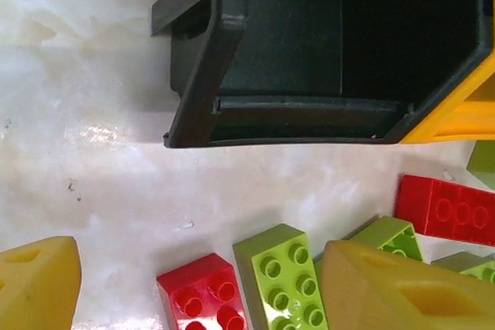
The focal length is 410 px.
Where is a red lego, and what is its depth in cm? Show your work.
Pixel: (200, 296)
Edges: (171, 321), (241, 302)
Size in pixels = sqrt((241 - 171)^2 + (321 - 302)^2) = 73 px
Actual size ≈ 3.3 cm
Distance = focal length * actual size / size in pixels = 410 * 3.3 / 73 = 18.5 cm
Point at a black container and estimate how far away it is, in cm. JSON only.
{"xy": [327, 9], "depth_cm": 22.3}
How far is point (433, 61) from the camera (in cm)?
17.3
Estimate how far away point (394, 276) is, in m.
0.072
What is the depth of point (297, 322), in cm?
19.3
